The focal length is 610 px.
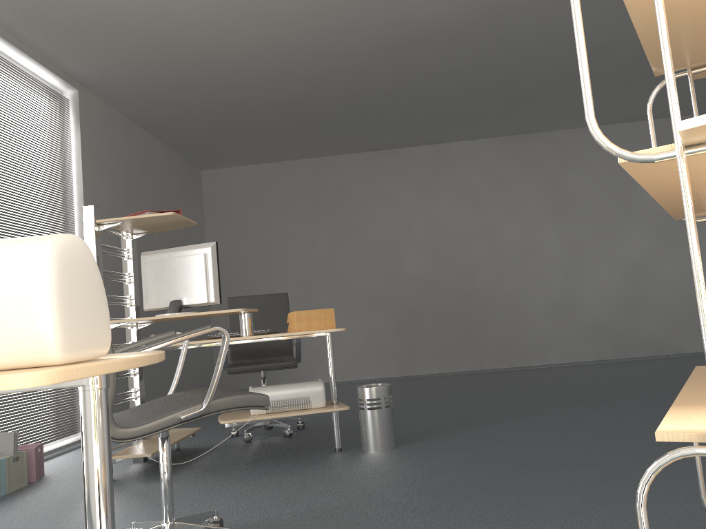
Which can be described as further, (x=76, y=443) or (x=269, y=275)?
(x=269, y=275)

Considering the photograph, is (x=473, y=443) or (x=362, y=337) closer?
(x=473, y=443)

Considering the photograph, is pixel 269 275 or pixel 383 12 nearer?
pixel 383 12

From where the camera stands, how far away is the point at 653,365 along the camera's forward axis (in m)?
6.76

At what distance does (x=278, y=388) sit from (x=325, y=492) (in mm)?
855

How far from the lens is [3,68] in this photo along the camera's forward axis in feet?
14.1

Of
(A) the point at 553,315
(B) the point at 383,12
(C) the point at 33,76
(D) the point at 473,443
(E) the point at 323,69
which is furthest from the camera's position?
(A) the point at 553,315

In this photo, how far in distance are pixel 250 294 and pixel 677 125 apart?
7781mm

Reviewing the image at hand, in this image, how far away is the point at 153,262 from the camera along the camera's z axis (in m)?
3.70

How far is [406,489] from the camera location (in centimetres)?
271

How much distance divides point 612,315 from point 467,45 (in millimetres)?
4168

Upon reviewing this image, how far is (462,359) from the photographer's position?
7.74m

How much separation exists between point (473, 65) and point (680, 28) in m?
4.97

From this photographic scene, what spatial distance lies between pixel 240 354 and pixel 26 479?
1.65 meters

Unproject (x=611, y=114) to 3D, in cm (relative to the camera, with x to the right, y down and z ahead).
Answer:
(313, -182, 741)

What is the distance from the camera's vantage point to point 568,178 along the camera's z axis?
7.82 meters

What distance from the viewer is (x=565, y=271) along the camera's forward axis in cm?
772

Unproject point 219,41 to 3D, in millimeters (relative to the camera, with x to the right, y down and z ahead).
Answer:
(-1025, -1713, 4695)

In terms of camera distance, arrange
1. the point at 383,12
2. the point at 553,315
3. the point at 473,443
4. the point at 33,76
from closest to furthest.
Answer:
1. the point at 473,443
2. the point at 383,12
3. the point at 33,76
4. the point at 553,315

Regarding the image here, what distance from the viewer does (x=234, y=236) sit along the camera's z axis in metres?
8.15

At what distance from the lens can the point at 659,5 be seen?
0.52 meters

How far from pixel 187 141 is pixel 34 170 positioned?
8.49 feet

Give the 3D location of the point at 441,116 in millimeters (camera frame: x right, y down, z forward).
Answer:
(1004, -1676, 6929)
